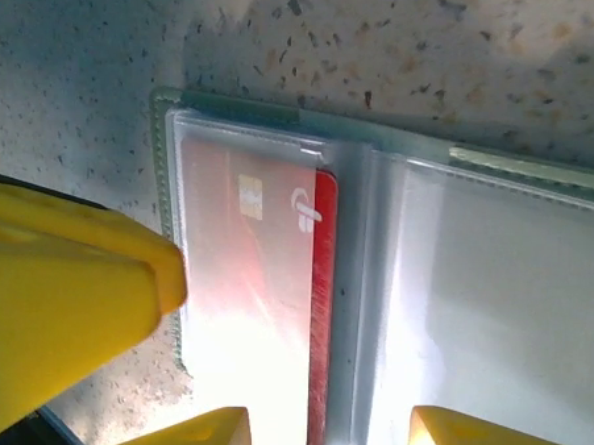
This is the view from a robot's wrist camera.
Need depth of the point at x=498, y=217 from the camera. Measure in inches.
3.8in

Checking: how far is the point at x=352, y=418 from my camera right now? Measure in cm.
13.6cm

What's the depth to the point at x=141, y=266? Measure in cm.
10.5cm

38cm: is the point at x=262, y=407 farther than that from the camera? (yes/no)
no

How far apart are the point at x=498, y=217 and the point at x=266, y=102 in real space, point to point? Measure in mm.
69mm

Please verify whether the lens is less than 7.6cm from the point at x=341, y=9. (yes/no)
no

